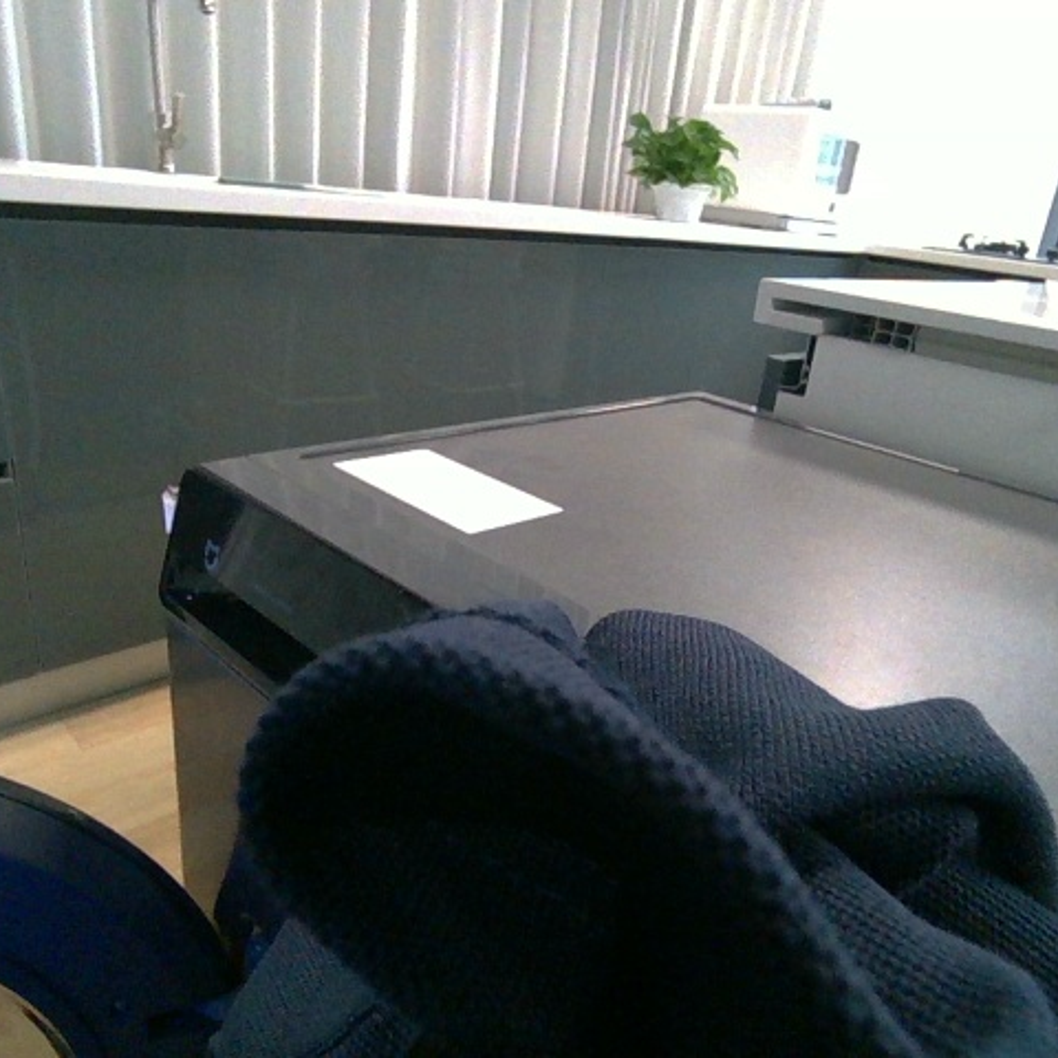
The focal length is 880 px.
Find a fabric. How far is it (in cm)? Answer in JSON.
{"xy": [499, 799], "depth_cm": 6.9}
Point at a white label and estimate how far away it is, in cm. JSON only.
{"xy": [426, 479], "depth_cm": 53.0}
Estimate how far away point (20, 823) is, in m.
0.505
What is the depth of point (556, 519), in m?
0.508
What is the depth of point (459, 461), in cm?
57.6
